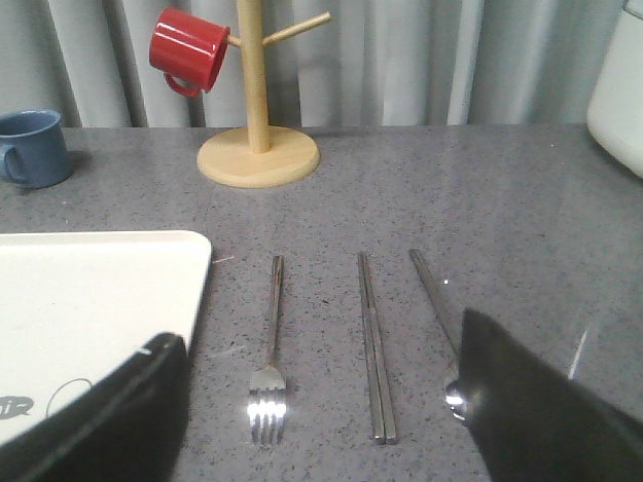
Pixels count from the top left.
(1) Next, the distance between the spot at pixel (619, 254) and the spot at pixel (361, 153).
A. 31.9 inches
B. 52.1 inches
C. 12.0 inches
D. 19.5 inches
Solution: C
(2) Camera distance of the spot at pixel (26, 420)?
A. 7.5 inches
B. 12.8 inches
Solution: B
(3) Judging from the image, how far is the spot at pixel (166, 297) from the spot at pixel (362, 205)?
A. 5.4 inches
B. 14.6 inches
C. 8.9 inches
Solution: C
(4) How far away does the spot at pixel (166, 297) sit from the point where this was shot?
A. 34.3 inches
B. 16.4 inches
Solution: B
